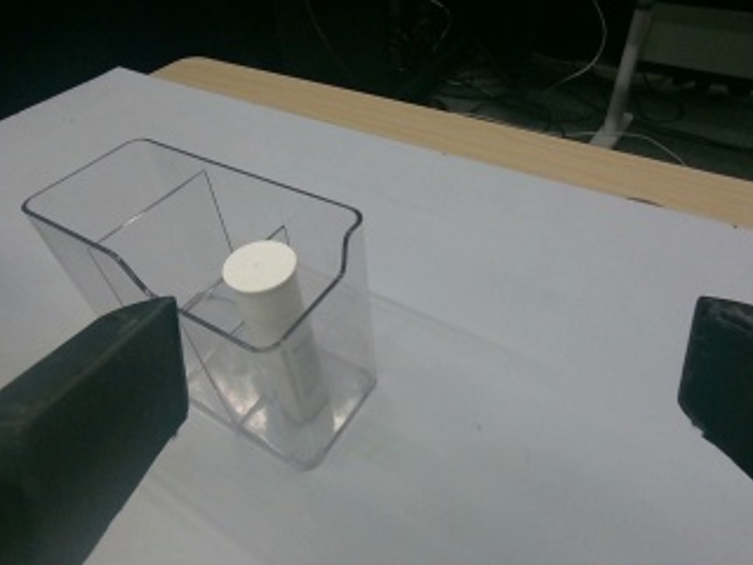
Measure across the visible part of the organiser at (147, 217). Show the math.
True size ≈ 15.9 cm
Edge pixels: (82, 168), (376, 380)
Size in pixels = √((376 − 82)² + (380 − 168)²) = 362 px
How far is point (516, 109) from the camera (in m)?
1.624
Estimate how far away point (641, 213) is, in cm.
32.4
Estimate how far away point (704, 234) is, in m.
0.306
